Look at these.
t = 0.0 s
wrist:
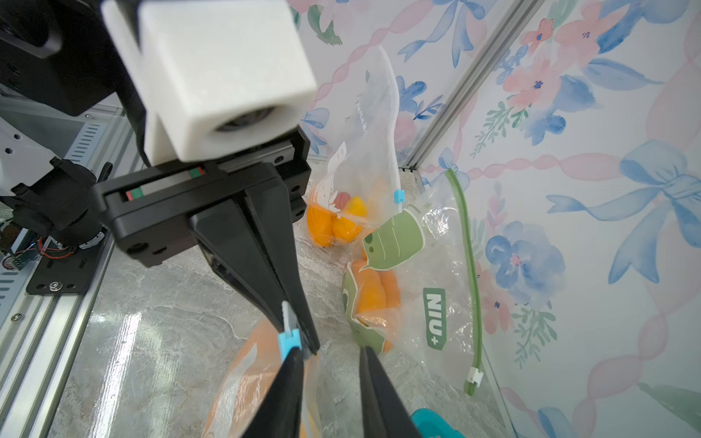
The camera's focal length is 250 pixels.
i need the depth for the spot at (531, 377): 464 millimetres from the camera.
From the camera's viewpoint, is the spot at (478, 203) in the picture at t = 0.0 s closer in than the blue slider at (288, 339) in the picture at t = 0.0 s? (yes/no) No
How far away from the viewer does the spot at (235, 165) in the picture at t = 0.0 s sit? I'd say 124 millimetres.
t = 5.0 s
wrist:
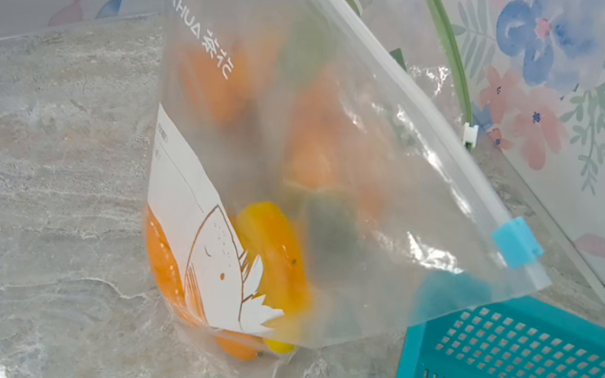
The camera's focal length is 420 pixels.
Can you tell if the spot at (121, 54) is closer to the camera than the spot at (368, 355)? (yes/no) No
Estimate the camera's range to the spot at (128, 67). The spot at (128, 67) sits about 591 millimetres away.
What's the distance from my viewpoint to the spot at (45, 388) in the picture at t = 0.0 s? Somewhere near 321 millimetres.
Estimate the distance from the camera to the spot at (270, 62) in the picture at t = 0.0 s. I'd say 54 millimetres.
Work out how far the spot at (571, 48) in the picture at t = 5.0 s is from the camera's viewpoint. That's 483 millimetres.
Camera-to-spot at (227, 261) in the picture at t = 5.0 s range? Approximately 268 millimetres.
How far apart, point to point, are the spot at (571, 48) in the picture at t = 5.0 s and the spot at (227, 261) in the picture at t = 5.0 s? Looks like 458 millimetres.
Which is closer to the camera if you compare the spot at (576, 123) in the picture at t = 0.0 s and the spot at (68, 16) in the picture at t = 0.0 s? The spot at (68, 16) in the picture at t = 0.0 s.
